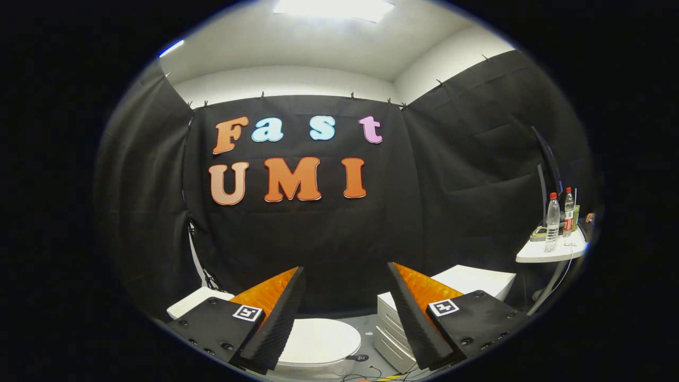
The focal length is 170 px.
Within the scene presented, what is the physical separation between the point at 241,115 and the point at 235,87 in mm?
1290

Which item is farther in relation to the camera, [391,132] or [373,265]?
[391,132]

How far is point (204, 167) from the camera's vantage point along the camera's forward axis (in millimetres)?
1021

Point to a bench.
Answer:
(549, 253)

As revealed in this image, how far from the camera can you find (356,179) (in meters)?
1.227

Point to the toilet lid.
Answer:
[318,339]

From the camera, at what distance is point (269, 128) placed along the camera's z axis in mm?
1145

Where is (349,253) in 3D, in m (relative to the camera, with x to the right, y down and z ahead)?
(0.035, 0.447, 1.171)

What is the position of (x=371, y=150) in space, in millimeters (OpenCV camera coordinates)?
(203, -424, 1292)

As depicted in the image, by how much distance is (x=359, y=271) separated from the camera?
1.175 meters

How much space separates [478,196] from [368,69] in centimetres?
270.2

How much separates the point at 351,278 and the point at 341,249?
0.282 m

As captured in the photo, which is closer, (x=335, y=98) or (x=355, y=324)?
(x=355, y=324)

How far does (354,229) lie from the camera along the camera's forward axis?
1182 millimetres

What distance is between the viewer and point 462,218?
96.1cm

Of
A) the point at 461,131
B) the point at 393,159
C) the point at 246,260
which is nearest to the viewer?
the point at 461,131

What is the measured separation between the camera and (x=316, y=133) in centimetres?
121.4

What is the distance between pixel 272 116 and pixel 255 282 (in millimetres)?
1517

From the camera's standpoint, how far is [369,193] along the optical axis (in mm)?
1241
